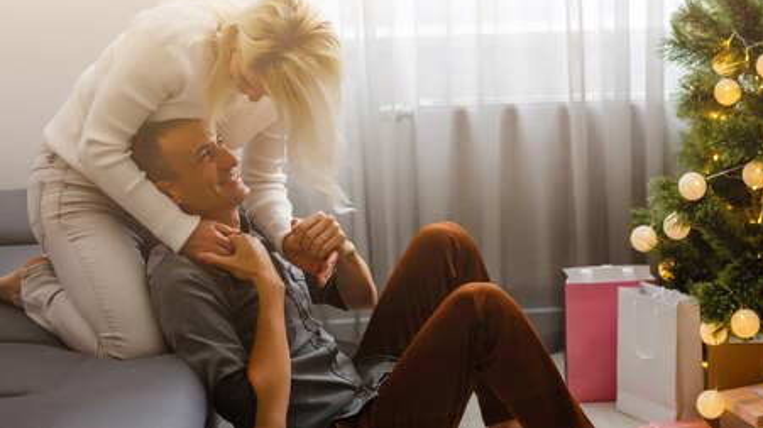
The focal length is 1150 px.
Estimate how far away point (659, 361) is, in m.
2.551
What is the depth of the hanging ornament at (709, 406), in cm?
239.1
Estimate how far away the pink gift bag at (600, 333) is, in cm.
270.5
